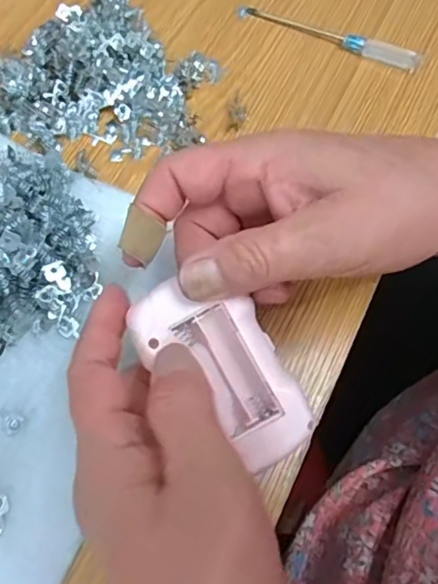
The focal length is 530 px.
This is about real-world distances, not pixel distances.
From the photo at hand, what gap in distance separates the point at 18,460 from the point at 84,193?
14.4cm

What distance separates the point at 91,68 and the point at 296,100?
13.4cm

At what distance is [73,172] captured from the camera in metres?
0.288

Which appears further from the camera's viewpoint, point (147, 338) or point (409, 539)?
point (409, 539)

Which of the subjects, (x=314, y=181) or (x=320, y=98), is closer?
(x=314, y=181)

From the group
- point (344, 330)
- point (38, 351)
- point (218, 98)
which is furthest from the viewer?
point (218, 98)

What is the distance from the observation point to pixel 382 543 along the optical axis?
30.8 centimetres

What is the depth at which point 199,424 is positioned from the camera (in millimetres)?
177

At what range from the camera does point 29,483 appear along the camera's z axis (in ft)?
0.767

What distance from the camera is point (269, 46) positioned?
362 mm

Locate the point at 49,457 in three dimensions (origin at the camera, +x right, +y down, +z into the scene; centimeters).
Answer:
(-7.9, 7.6, 24.0)

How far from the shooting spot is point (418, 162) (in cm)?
20.4

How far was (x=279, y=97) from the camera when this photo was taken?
0.348 metres

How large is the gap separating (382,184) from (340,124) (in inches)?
6.63

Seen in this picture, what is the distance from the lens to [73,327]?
0.262 meters

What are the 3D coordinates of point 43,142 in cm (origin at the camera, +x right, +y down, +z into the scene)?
(-10.6, -9.1, 30.5)

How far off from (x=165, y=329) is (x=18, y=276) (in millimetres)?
86

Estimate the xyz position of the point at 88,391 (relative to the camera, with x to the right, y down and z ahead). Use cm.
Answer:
(-5.0, 3.7, 19.6)

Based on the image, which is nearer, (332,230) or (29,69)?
(332,230)

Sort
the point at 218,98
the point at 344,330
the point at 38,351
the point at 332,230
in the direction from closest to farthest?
1. the point at 332,230
2. the point at 38,351
3. the point at 344,330
4. the point at 218,98

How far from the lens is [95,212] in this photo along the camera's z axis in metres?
0.287

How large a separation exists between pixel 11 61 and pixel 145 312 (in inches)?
8.24

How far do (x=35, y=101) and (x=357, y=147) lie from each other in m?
0.202
